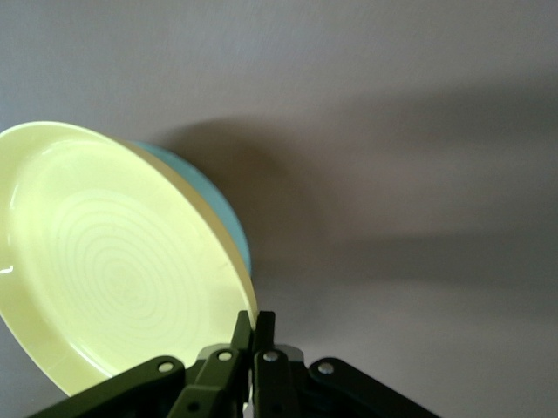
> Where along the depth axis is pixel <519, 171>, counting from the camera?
The camera is 18.4 cm from pixel <519, 171>.
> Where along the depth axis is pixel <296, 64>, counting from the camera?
The camera is 19.3 cm from pixel <296, 64>.
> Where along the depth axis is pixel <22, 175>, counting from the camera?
The camera is 17.7 cm from pixel <22, 175>.
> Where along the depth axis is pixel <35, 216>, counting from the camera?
The camera is 18.8 cm from pixel <35, 216>.
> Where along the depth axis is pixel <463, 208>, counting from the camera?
The camera is 20.0 cm from pixel <463, 208>.
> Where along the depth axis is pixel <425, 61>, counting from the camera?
The camera is 17.5 cm from pixel <425, 61>.
